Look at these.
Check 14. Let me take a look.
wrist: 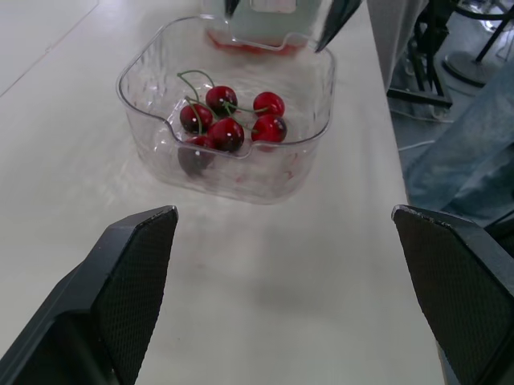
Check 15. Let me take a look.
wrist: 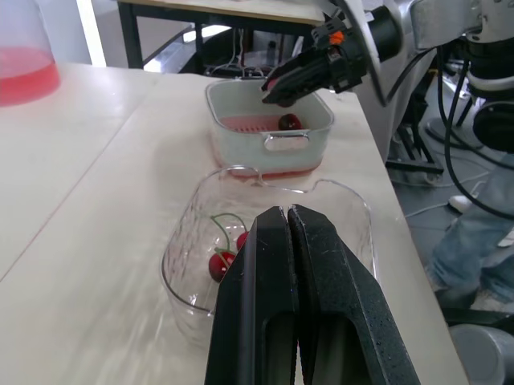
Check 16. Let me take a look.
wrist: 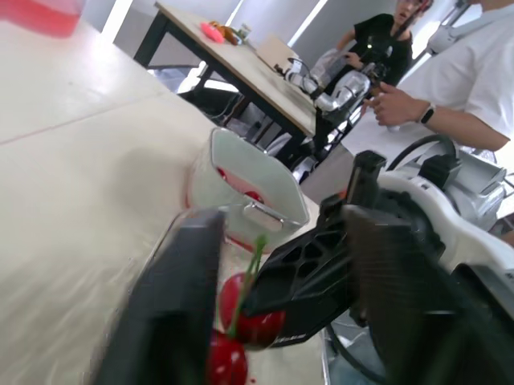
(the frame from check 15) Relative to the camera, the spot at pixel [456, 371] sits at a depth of 242 mm.
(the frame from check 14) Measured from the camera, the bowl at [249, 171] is 269 mm away.
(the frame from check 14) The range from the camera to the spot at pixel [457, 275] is 70 mm.
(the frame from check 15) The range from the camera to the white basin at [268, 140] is 360 mm.
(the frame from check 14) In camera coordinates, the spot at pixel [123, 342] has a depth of 65 mm.
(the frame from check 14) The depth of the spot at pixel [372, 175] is 288 mm.
